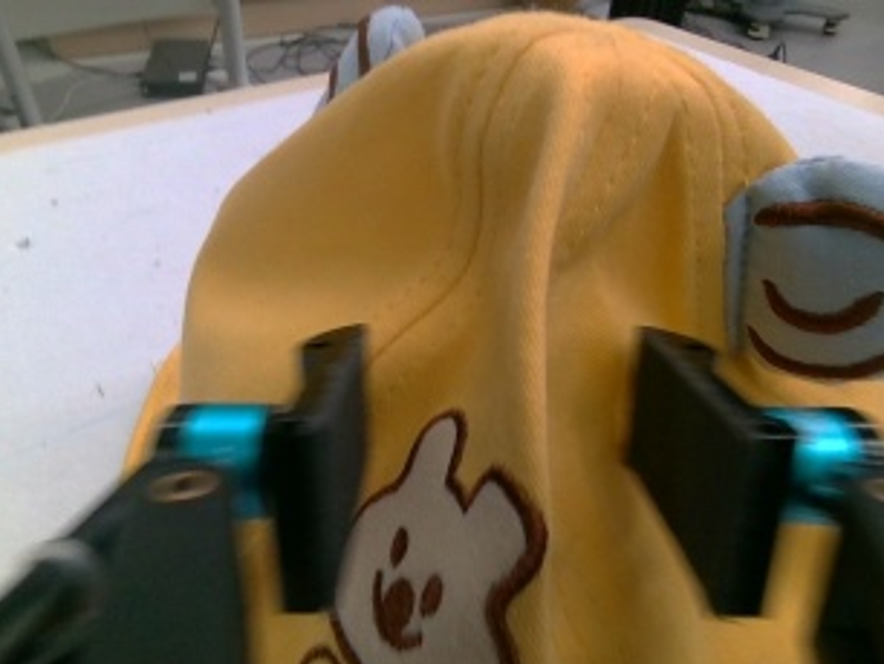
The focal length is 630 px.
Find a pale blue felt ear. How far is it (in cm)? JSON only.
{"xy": [845, 267], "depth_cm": 11.3}
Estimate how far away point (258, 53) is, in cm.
242.3
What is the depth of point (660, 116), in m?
0.119
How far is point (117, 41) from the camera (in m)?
2.243
